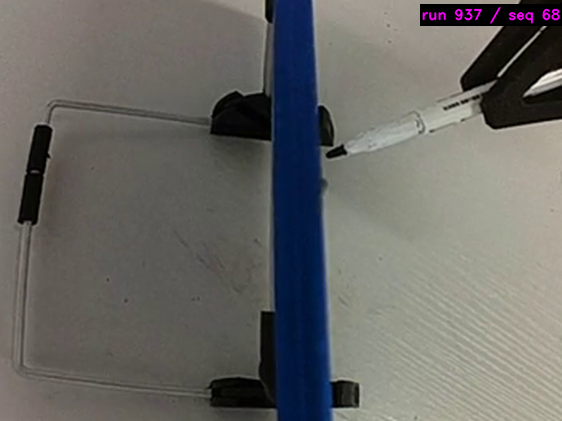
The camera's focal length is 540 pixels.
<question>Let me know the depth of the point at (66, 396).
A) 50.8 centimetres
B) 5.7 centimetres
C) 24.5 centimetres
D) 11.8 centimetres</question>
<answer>C</answer>
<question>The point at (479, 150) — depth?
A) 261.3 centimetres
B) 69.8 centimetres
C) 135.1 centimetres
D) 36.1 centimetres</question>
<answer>D</answer>
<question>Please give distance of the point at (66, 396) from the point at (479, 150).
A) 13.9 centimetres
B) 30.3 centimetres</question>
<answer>B</answer>
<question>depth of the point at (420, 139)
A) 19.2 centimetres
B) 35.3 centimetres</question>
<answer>B</answer>
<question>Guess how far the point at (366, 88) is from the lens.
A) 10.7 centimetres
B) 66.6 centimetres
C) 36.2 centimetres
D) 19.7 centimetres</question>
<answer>C</answer>
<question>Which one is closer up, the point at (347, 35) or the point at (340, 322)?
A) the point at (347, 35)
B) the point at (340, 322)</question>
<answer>B</answer>
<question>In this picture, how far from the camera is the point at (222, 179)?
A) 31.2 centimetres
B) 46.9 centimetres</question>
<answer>A</answer>
